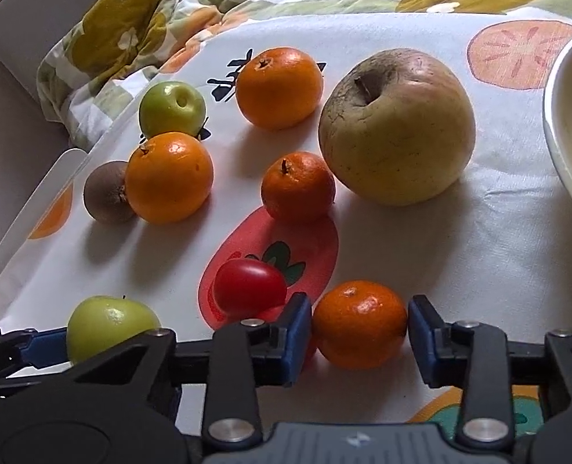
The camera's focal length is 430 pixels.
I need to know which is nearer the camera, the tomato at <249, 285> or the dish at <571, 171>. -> the dish
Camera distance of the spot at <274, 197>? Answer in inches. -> 8.6 inches
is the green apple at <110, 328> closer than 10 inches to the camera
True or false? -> true
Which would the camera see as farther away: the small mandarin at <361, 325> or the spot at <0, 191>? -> the spot at <0, 191>
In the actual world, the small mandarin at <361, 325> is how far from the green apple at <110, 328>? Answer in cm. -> 12.5 centimeters
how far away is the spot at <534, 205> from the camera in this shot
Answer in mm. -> 170 millimeters
